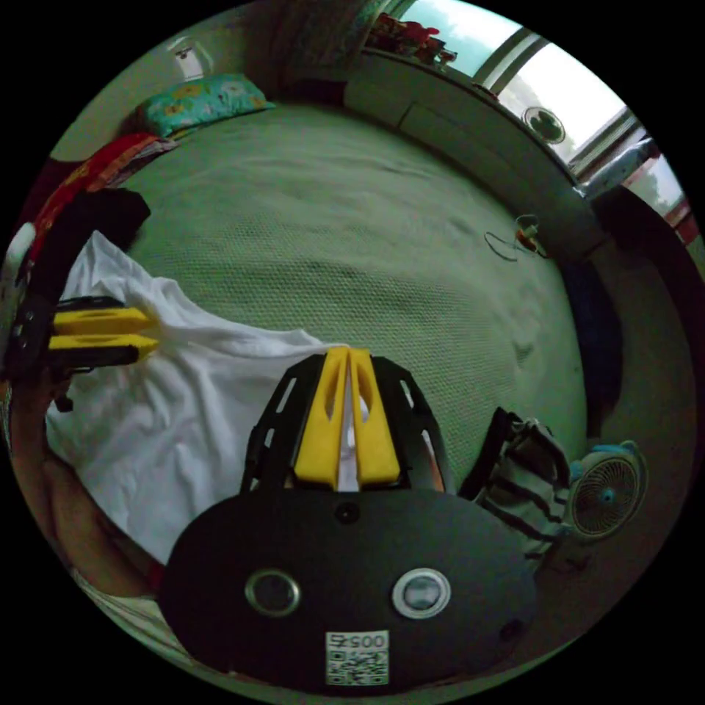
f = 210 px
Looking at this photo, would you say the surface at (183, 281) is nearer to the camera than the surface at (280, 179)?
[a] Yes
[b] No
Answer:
[a]
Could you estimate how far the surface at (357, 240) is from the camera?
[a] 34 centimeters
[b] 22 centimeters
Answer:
[a]
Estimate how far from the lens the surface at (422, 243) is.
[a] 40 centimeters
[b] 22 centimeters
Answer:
[a]
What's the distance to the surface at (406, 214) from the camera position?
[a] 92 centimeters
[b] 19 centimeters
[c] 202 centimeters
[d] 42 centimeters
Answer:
[d]
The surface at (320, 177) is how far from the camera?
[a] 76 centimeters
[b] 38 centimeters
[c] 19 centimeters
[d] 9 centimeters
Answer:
[b]
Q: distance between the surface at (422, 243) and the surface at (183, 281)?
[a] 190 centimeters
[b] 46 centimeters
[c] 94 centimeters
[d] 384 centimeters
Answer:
[b]
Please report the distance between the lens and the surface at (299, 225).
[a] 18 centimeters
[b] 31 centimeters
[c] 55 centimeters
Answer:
[b]
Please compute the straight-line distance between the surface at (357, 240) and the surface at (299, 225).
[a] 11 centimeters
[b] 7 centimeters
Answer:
[a]
